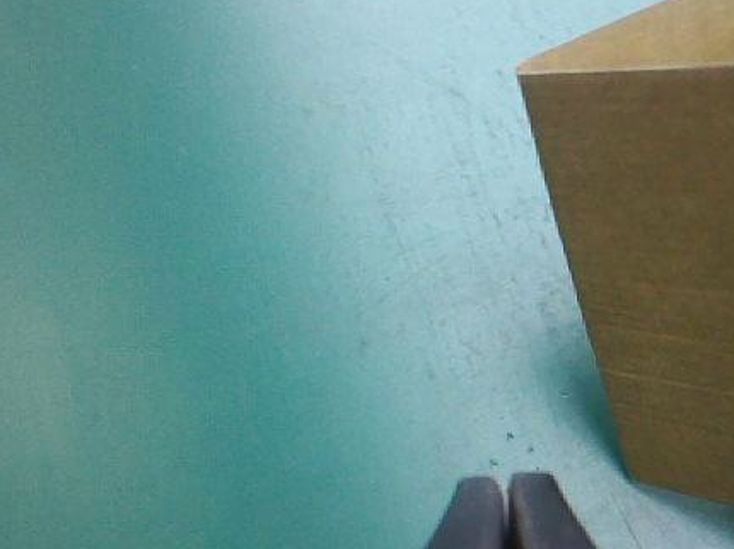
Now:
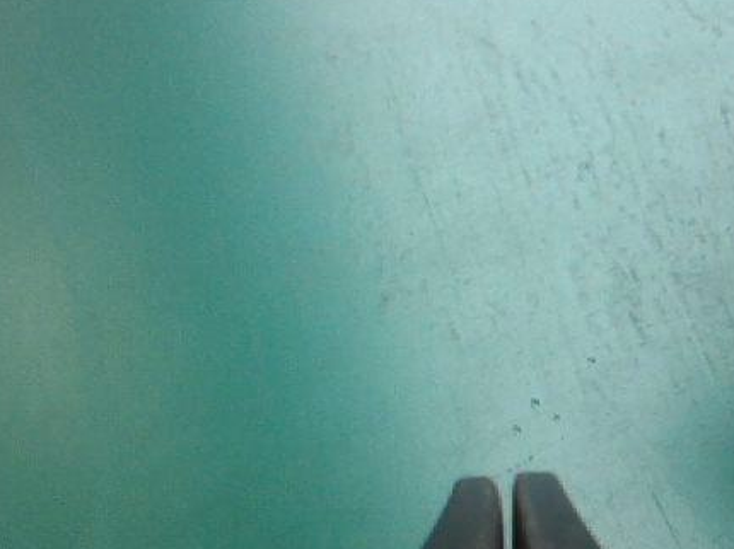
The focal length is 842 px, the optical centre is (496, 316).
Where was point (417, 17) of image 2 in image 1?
[387, 69]
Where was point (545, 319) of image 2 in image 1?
[518, 356]
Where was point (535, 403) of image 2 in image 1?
[510, 437]
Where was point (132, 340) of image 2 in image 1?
[123, 391]
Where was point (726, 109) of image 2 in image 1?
hidden
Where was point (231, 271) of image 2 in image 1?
[216, 321]
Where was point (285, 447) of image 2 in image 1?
[274, 489]
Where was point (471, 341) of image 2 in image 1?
[449, 380]
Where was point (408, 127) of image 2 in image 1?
[382, 175]
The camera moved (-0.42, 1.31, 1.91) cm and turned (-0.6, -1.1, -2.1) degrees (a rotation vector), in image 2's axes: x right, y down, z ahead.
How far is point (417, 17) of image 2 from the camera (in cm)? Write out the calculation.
Match in image 1: (387, 69)
Lens distortion: small
With the camera's turn undone = (387, 69) rotated by (0.6, 1.1, 2.1) degrees = (412, 56)
Parallax in y = 56 - 17 = 39 px
Pixels from centre = 56 - 316 = -260 px
Depth = (focal length * move down - pixels from centre * move ahead) / parallax = (842 * 1.31 - (-260) * 1.91) / 39 = (1103.02 - (-496.6)) / 39 = 1599.62 / 39 = 41.0 cm
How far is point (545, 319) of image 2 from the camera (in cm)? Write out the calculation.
Match in image 1: (518, 356)
Lens distortion: small
With the camera's turn undone = (518, 356) rotated by (0.6, 1.1, 2.1) degrees = (533, 348)
Parallax in y = 348 - 319 = 29 px
Pixels from centre = 348 - 316 = 32 px
Depth = (focal length * move down - pixels from centre * move ahead) / parallax = (842 * 1.31 - 32 * 1.91) / 29 = (1103.02 - 61.12) / 29 = 1041.9 / 29 = 35.9 cm
